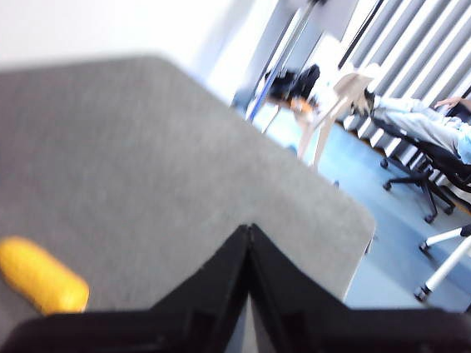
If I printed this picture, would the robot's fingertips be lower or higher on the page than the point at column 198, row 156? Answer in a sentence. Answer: In the picture, the robot's fingertips appear lower than the point at column 198, row 156.
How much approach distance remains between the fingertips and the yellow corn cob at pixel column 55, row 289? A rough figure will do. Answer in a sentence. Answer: The approach-axis offset between the TCP and the yellow corn cob at pixel column 55, row 289 is 0.25 m.
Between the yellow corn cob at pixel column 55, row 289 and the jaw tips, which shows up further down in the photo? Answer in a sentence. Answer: The yellow corn cob at pixel column 55, row 289 is further down in the photo.
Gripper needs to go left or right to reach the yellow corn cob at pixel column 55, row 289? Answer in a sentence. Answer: Measured against the claw, the yellow corn cob at pixel column 55, row 289 lies left.
